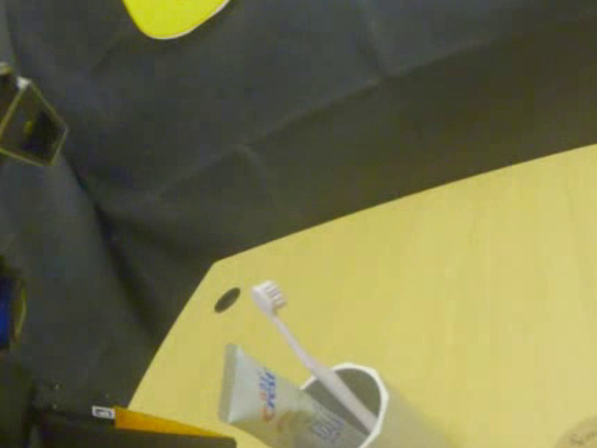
<question>Which one is deeper in the image, the spot at (321, 338) or the cup at (380, 447)?</question>
<answer>spot at (321, 338)</answer>
<question>Which is closer to the camera if you compare the spot at (508, 426) and the spot at (310, 274)?</question>
<answer>spot at (508, 426)</answer>
<question>I want to know how far the spot at (412, 359) is from the camera. Use centimetres.</question>
<answer>36.7</answer>
